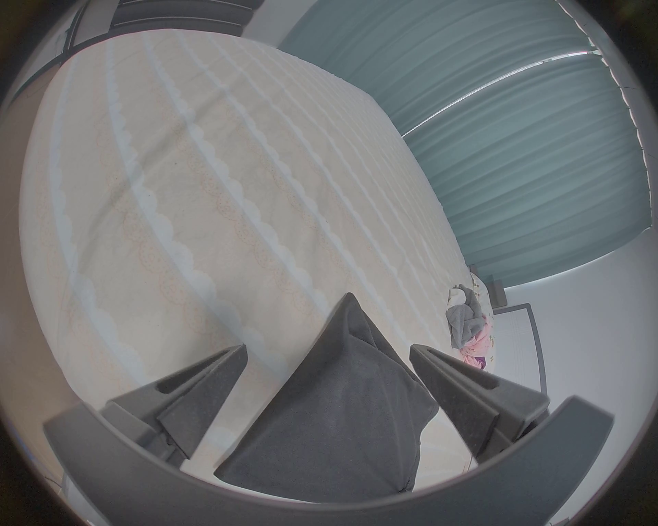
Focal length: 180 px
(1) Need the camera-distance difference: the spot at pixel [211, 173] minus the spot at pixel [183, 335]. (in centimetres)
Solution: 4.2
(2) Give me the direct distance from the spot at pixel [410, 314] to the spot at pixel [211, 173]. (in centimetres)
Solution: 36.5
(3) Depth of the spot at pixel [272, 308] from the viewer? (in centimetres)
Solution: 14.9
(4) distance the spot at pixel [464, 261] and the spot at pixel [221, 327]
(in centimetres)
Solution: 143.1
(5) What's the straight distance from the spot at pixel [272, 308] over to the spot at pixel [350, 351]? (in centimetres)
Solution: 8.6
(6) Which has more distance from the camera: the spot at pixel [464, 261] or the spot at pixel [221, 327]?
Solution: spot at pixel [464, 261]
(7) What depth would a depth sensor at the camera report for the spot at pixel [350, 351]? (in centimetres)
Solution: 16.3
(8) What depth would a depth sensor at the camera report for the spot at pixel [410, 314]? (in centimetres)
Solution: 30.9
